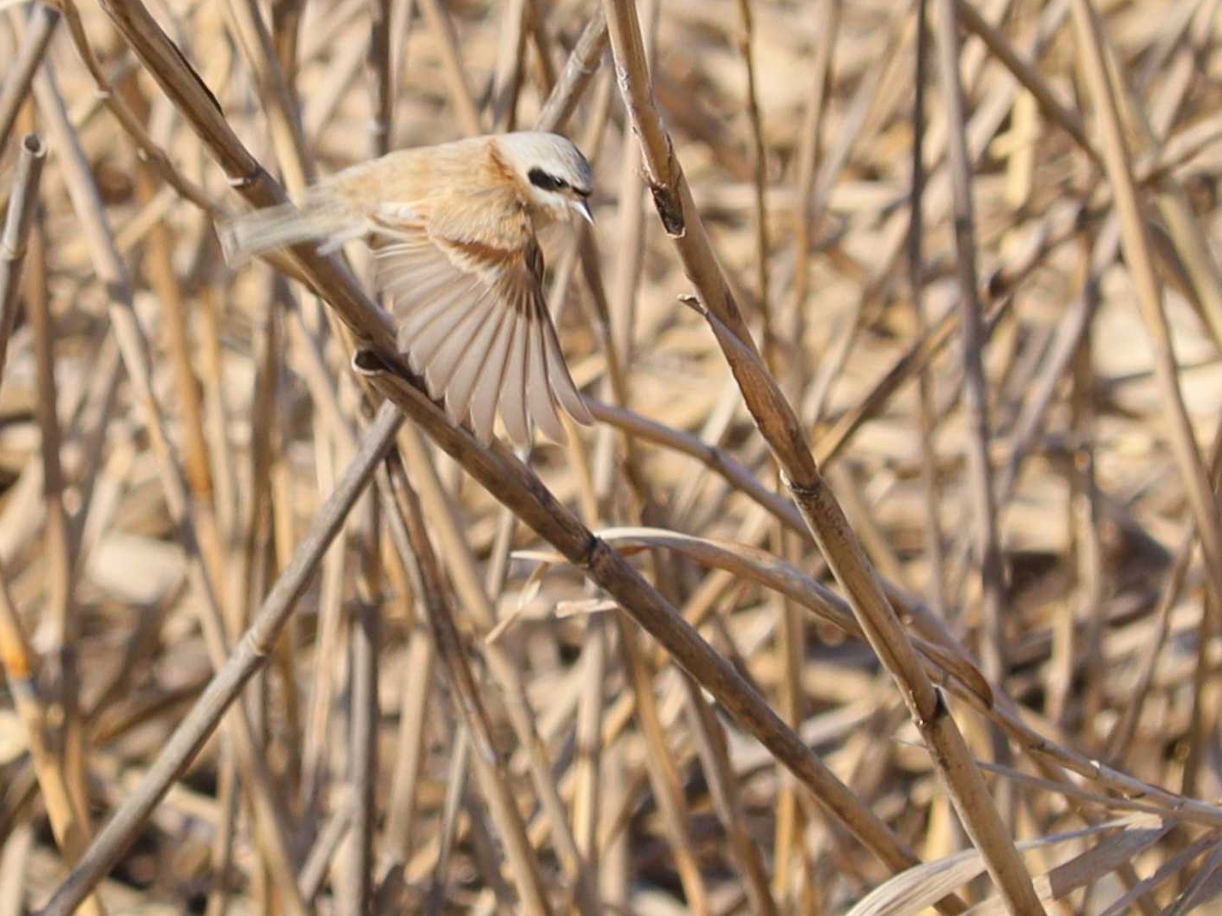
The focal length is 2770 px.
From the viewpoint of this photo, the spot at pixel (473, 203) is 82 centimetres away.
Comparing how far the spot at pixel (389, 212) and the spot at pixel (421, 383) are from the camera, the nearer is the spot at pixel (421, 383).
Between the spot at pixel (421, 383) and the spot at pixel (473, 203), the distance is 12 centimetres.
